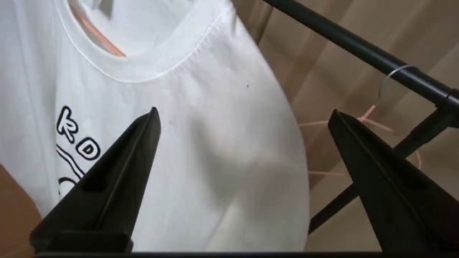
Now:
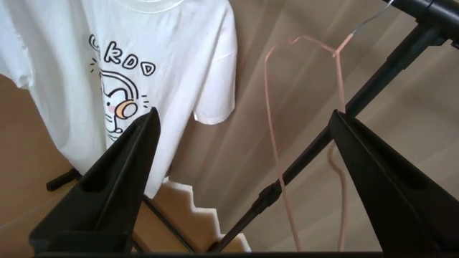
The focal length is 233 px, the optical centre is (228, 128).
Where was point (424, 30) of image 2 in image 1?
[444, 116]
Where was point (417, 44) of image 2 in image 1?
[437, 125]
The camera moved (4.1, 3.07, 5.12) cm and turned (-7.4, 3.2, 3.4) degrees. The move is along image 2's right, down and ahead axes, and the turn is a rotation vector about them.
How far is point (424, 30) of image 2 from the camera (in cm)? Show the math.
In image 1: (444, 116)
Lens distortion: small
With the camera's turn undone = (444, 116) rotated by (7.4, -3.2, -3.4) degrees = (423, 75)
Parallax in y = 75 − 30 = 45 px
Pixels from centre = 75 − 128 = -53 px
Depth = (focal length × move down − pixels from centre × move ahead) ÷ parallax = (233 × 3.07 − (-53) × 5.12) ÷ 45 = (715.31 − (-271.36)) ÷ 45 = 986.67 ÷ 45 = 21.9 cm
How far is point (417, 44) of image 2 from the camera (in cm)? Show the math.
In image 1: (437, 125)
Lens distortion: small
With the camera's turn undone = (437, 125) rotated by (7.4, -3.2, -3.4) degrees = (416, 84)
Parallax in y = 84 − 44 = 40 px
Pixels from centre = 84 − 128 = -44 px
Depth = (focal length × move down − pixels from centre × move ahead) ÷ parallax = (233 × 3.07 − (-44) × 5.12) ÷ 40 = (715.31 − (-225.28)) ÷ 40 = 940.59 ÷ 40 = 23.5 cm
